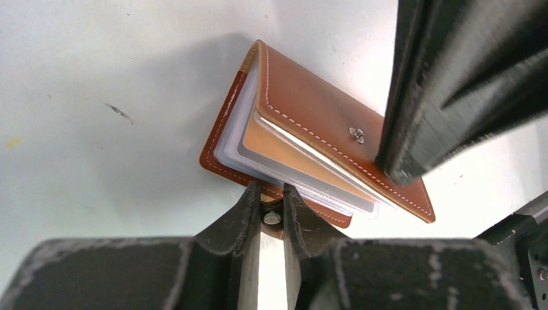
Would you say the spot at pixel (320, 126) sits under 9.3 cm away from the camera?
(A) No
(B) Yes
(A) No
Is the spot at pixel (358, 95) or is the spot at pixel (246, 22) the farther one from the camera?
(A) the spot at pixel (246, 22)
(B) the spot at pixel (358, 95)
(B) the spot at pixel (358, 95)
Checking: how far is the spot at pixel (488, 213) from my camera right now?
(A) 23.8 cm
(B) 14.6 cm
(A) 23.8 cm
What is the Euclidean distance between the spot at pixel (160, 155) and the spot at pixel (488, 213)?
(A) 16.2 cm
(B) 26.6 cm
(B) 26.6 cm
